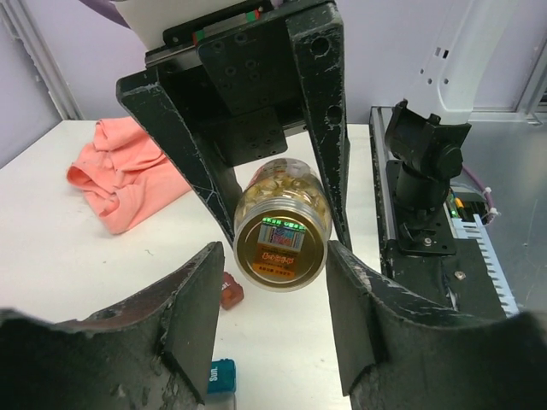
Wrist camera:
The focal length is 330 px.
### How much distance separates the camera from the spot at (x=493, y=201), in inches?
18.8in

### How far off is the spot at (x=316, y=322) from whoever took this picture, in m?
0.362m

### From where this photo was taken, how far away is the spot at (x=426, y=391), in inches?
2.2in

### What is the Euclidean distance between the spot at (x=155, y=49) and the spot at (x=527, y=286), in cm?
43.6cm

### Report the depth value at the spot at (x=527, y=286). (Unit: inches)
14.7in

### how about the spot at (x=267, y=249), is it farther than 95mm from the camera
yes

